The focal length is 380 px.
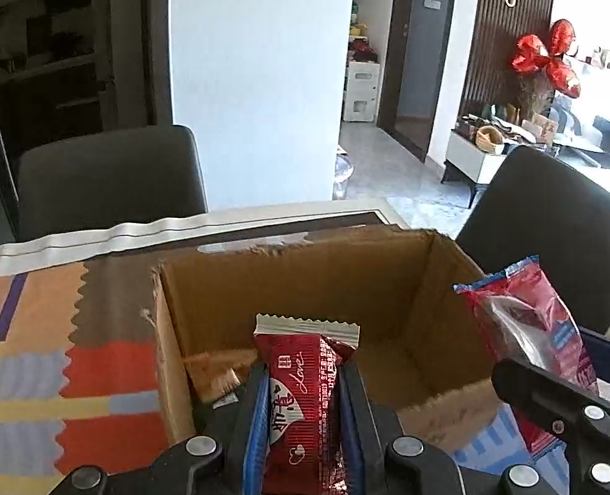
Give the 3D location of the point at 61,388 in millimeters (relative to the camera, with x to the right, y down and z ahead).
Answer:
(-253, 141, 319)

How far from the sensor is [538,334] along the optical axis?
0.13 m

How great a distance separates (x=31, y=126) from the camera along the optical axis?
8.409ft

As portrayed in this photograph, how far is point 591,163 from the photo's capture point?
2408 millimetres

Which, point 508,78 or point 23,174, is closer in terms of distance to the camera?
point 23,174

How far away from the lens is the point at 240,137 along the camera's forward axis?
1.31 metres

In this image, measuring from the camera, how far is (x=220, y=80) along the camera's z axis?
116.9 centimetres

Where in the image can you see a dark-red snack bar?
(305,410)

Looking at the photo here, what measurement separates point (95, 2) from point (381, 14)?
2.74 meters

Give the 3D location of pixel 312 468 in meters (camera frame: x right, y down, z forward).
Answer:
(0.002, 0.064, 0.098)

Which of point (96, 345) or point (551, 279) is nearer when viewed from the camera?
point (96, 345)

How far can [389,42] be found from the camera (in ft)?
9.97

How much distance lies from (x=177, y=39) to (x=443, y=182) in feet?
6.83

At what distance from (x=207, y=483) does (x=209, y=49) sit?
4.173 ft

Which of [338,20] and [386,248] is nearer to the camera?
[386,248]

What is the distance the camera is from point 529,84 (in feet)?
6.91

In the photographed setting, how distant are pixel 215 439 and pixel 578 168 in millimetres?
3097

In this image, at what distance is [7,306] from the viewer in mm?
402
